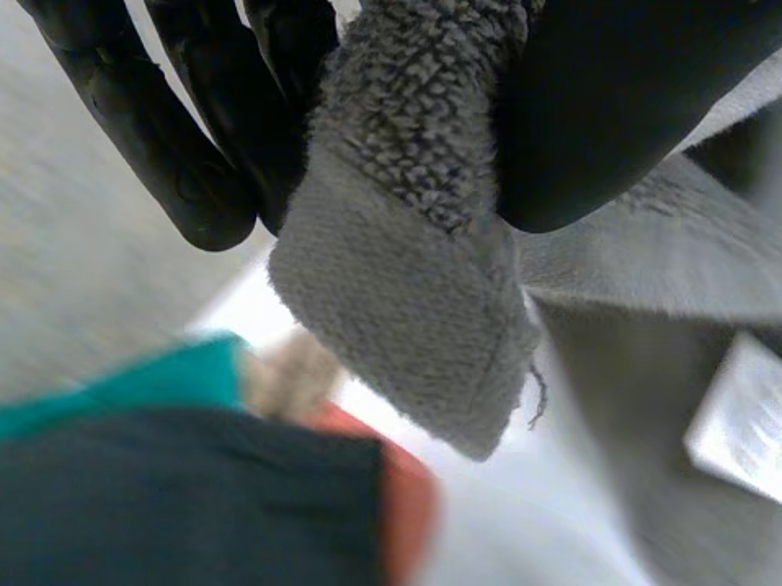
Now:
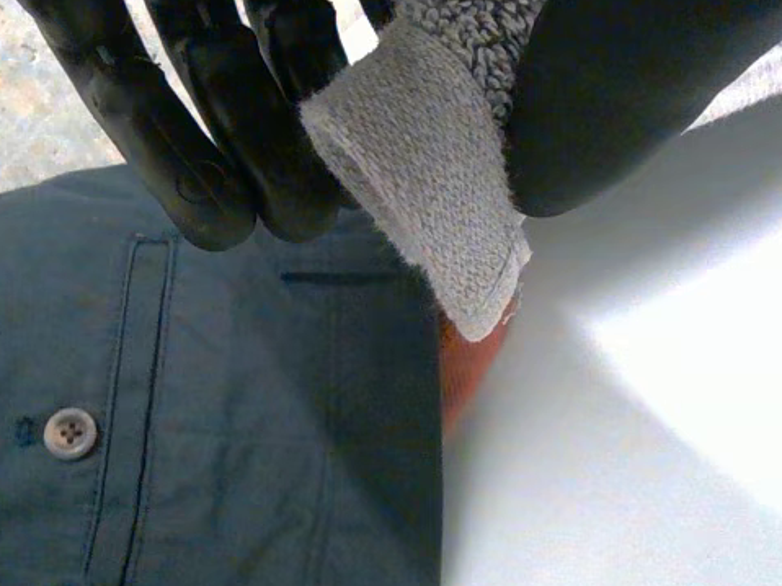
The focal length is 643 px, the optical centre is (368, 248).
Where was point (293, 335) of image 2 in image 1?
[278, 560]
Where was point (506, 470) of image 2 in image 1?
out of view
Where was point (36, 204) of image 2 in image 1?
[77, 457]
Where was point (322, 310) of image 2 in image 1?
[299, 539]
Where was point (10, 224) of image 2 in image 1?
[59, 477]
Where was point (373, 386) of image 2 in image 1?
out of view
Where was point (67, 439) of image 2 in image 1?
out of view
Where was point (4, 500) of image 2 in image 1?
out of view
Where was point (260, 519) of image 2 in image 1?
out of view
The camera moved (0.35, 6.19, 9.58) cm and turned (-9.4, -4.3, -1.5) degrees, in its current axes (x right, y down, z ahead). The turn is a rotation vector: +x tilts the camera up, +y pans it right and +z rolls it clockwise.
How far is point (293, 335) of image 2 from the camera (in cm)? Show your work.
Match in image 1: (278, 560)
Lens distortion: small
Corrected for the turn = (278, 560) rotated by (9.4, 4.3, 1.5) degrees = (325, 435)
Shift in y = 435 − 335 = 100 px
Pixels from centre = 435 − 248 = 187 px
Depth = (focal length × move down − pixels from centre × move ahead) / shift = (643 × 6.19 − 187 × 9.58) / 100 = (3980.17 − 1791.46) / 100 = 2188.71 / 100 = 21.9 cm
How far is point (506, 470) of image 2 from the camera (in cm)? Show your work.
Match in image 1: out of view, so can't triangulate
Estimated depth ≈ 20.9 cm
